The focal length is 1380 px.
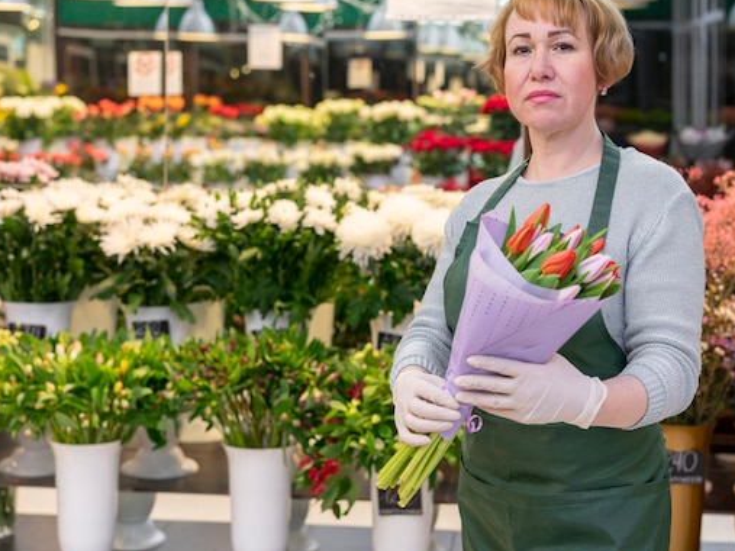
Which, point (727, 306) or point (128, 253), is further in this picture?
point (128, 253)

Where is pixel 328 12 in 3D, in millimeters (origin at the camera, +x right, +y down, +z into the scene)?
(-134, -899, 4727)

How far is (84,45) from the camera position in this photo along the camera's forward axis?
4.91 metres

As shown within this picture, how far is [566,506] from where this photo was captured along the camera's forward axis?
202 cm

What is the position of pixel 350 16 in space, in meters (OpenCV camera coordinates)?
(-0.06, -0.88, 4.69)

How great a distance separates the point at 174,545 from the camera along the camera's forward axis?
3968 millimetres

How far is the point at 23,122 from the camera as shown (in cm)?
480

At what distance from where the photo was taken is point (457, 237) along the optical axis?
2.18m

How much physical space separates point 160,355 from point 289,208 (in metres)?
0.54

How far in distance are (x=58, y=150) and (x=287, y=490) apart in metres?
1.97

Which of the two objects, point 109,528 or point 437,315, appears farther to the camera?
point 109,528

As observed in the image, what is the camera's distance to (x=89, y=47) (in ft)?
16.1

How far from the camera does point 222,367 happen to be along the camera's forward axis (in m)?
3.28

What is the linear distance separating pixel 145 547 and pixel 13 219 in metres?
0.99

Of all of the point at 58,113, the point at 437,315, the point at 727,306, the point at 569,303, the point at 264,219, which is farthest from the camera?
the point at 58,113

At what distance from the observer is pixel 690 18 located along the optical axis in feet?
22.9

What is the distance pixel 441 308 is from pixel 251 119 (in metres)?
2.87

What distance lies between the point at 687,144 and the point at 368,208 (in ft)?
11.2

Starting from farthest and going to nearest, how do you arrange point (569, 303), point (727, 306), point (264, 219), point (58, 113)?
point (58, 113) > point (264, 219) > point (727, 306) > point (569, 303)

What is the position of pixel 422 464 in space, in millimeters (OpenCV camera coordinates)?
(77, 266, 1942)

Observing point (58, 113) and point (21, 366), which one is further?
point (58, 113)

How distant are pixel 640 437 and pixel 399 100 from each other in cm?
287

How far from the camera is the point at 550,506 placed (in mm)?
2020
